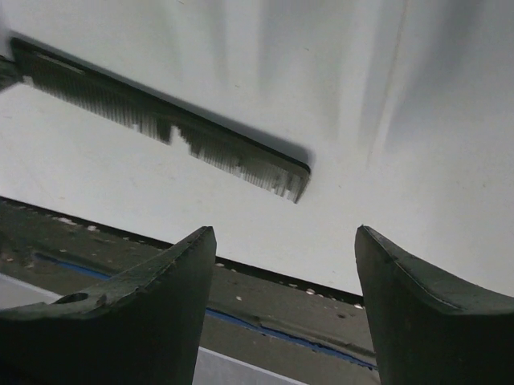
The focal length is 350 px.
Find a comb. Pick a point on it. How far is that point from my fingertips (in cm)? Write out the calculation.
Where the fingertips would meet: at (285, 233), depth ≈ 14.9 cm
Comb: at (59, 75), depth ≈ 19.4 cm
Forward = object depth - fingertip depth = 19.4 - 14.9 = 4.5 cm
Right of the fingertips ≈ -12.8 cm
Down from the fingertips ≈ -8.4 cm
Straight-line distance = √(forward² + right² + down²) = √(4.5² + (-12.8)² + (-8.4)²) = 16.0 cm
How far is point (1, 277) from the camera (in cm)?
38.7
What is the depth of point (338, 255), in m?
0.204
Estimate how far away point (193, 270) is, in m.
0.113
